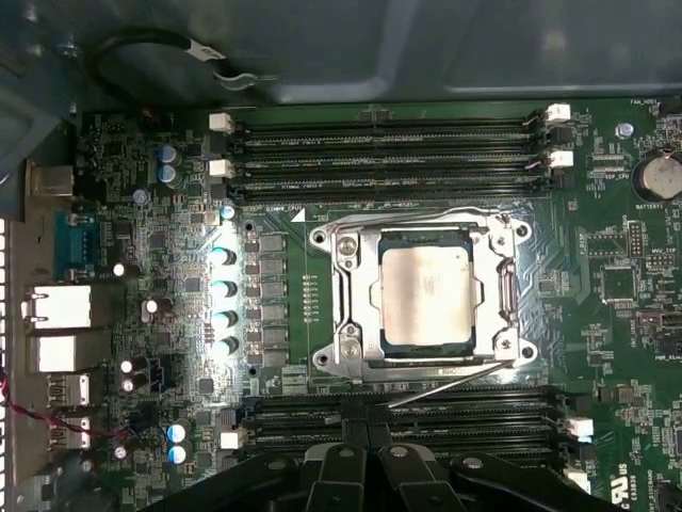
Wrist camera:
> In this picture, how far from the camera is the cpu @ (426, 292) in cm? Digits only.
19.0
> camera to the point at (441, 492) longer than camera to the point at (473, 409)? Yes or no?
No.
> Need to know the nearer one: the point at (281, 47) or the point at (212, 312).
point at (281, 47)
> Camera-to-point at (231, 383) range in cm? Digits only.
19.5
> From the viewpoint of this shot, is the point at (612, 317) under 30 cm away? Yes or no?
Yes.
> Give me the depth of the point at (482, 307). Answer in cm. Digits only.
19.0
